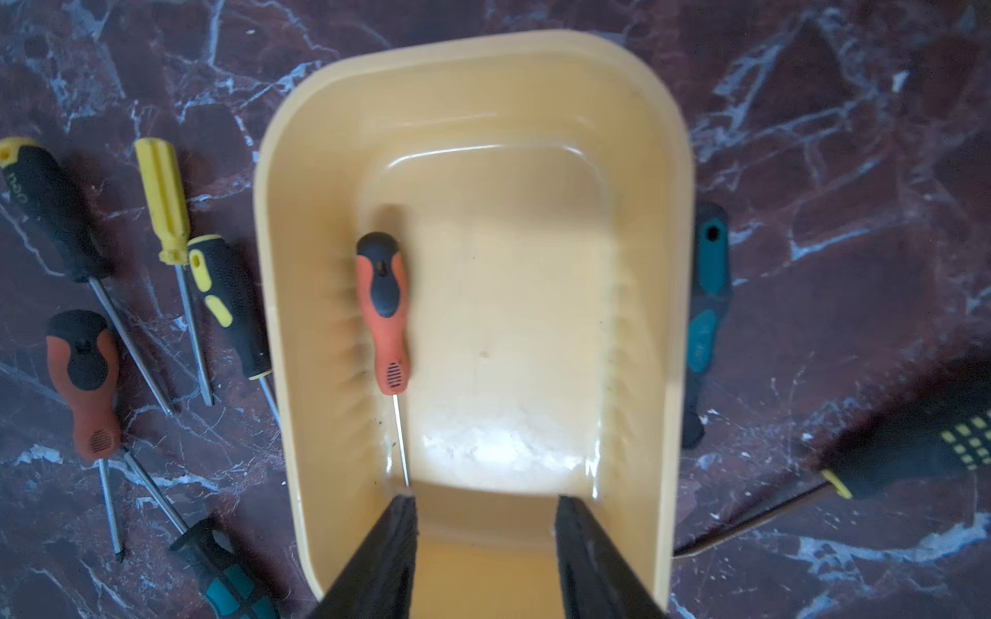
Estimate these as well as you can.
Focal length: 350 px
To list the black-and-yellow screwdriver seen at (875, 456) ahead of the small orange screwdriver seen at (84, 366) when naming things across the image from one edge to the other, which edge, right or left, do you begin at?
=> right
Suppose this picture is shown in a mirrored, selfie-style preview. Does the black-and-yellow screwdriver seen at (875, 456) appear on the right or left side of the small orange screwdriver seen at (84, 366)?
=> left
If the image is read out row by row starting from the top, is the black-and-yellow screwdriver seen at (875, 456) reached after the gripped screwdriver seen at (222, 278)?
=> yes
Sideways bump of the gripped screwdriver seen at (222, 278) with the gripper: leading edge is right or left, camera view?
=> left
